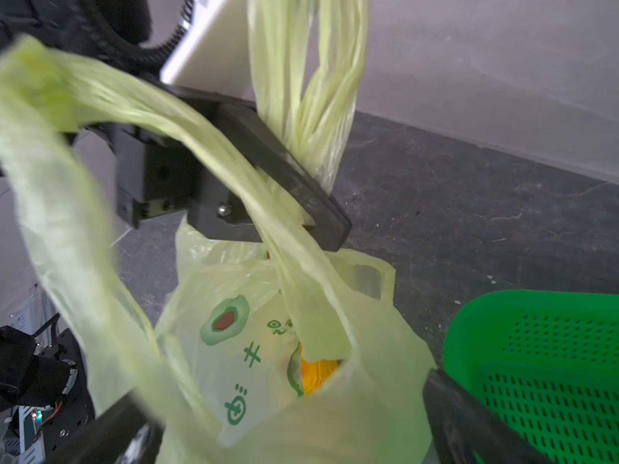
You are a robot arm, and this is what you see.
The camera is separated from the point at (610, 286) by 0.302 m.
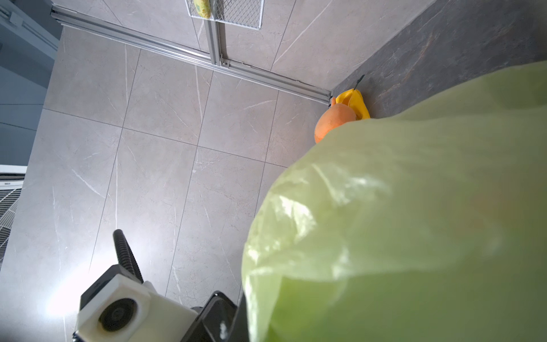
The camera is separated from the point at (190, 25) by 0.555 m.
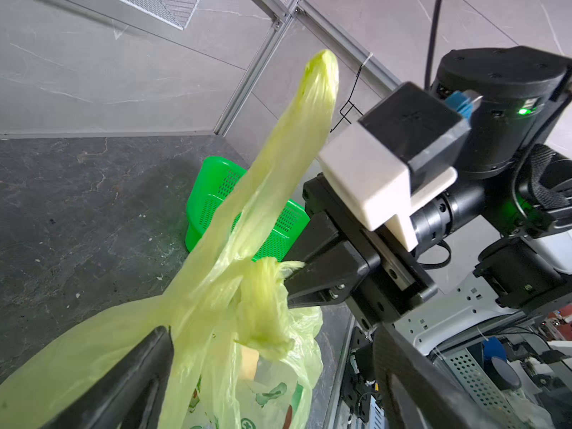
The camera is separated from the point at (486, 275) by 0.409 m.
